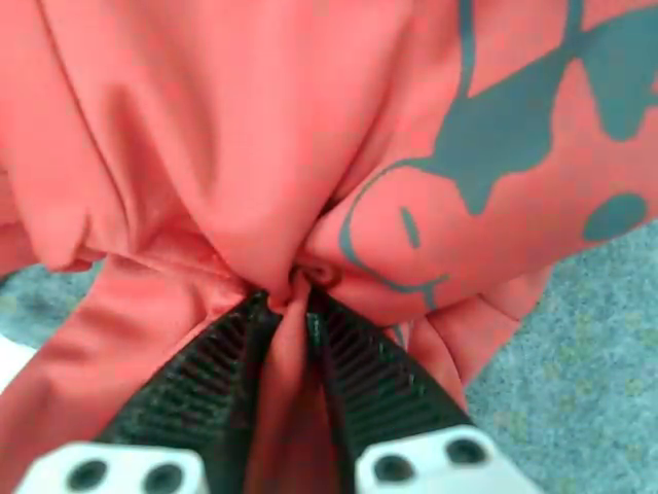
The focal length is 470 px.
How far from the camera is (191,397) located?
0.294 feet

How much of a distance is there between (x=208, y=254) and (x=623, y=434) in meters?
0.136

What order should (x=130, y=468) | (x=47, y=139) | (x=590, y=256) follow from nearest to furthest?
(x=130, y=468), (x=47, y=139), (x=590, y=256)

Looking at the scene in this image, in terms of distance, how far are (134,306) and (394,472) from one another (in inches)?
3.07

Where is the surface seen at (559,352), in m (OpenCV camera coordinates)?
(0.069, 0.033, 0.138)

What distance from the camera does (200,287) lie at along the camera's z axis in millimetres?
122

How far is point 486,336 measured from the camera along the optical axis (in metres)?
0.126

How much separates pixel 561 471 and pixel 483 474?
9.3cm

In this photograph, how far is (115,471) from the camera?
0.235 ft

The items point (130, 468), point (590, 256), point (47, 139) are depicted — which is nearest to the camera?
point (130, 468)

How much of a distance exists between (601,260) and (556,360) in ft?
0.104

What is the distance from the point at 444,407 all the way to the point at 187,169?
7.5 cm

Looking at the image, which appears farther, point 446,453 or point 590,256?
point 590,256

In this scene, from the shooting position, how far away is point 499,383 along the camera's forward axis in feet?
0.453

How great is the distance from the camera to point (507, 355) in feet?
0.450

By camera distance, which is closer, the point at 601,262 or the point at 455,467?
the point at 455,467

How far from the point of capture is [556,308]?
0.136 m

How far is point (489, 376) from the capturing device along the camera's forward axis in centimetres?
13.8

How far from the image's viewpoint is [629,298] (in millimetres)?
137

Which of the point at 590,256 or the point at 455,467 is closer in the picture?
the point at 455,467

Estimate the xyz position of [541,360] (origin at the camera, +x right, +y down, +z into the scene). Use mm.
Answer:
(64, 35, 138)

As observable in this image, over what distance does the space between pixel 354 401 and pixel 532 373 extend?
73 mm

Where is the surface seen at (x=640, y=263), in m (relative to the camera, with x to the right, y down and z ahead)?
(0.092, 0.007, 0.136)
